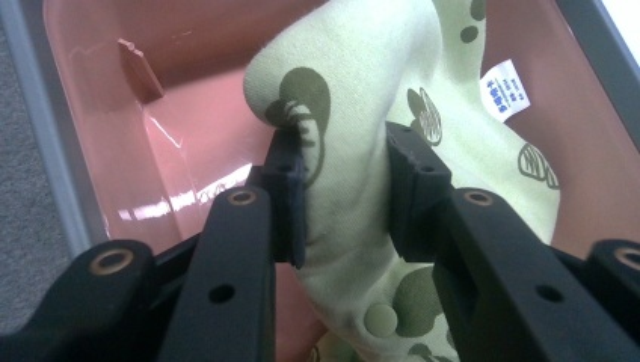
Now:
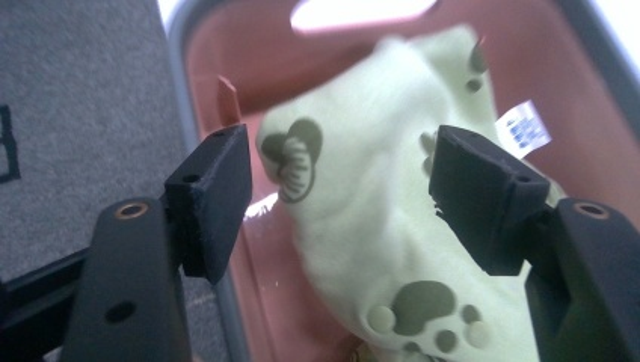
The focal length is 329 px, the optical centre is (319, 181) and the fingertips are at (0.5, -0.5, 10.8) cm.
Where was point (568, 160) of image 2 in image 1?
[543, 127]
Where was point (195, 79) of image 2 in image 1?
[66, 48]
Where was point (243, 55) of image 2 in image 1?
[146, 9]
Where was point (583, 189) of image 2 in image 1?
[554, 156]
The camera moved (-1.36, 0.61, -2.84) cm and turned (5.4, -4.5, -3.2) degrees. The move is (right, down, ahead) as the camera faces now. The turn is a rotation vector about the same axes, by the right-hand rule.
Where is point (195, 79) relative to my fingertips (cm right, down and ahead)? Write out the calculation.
In image 1: (66, 48)
Lens distortion: small
Without the rotation = (66, 48) rotated by (-5.4, 4.5, 3.2) degrees = (118, 77)
Shift in x = 118 − 195 = -77 px
Pixels from centre = 118 − 319 = -201 px
Depth = (focal length × move right − pixels from centre × move ahead) ÷ shift = (329 × (-1.36) − (-201) × (-2.84)) ÷ (-77) = (-447.44 − 570.84) ÷ (-77) = -1018.28 ÷ (-77) = 13.2 cm
Right of the camera = (x − centre x) × depth ÷ focal length = (195 − 319) × 13.2 ÷ 329 = -5.0 cm
Down from the camera = (y − centre y) × depth ÷ focal length = (79 − 181) × 13.2 ÷ 329 = -4.1 cm
From the fingertips = (right, down, depth) − fingertips = (-5.0, -4.1, 13.2) − (0.5, -0.5, 10.8) = (-5.5, -3.6, 2.4) cm
Is that point where the fingertips would close? no
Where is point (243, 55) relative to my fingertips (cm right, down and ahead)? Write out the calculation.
In image 1: (146, 9)
Lens distortion: small
Without the rotation = (146, 9) rotated by (-5.4, 4.5, 3.2) degrees = (192, 44)
Shift in x = 192 − 243 = -51 px
Pixels from centre = 192 − 319 = -127 px
Depth = (focal length × move right − pixels from centre × move ahead) ÷ shift = (329 × (-1.36) − (-127) × (-2.84)) ÷ (-51) = (-447.44 − 360.68) ÷ (-51) = -808.12 ÷ (-51) = 15.8 cm
Right of the camera = (x − centre x) × depth ÷ focal length = (243 − 319) × 15.8 ÷ 329 = -3.6 cm
Down from the camera = (y − centre y) × depth ÷ focal length = (55 − 181) × 15.8 ÷ 329 = -6.1 cm
From the fingertips = (right, down, depth) − fingertips = (-3.6, -6.1, 15.8) − (0.5, -0.5, 10.8) = (-4.1, -5.6, 5.0) cm
Is that point where the fingertips would close? no
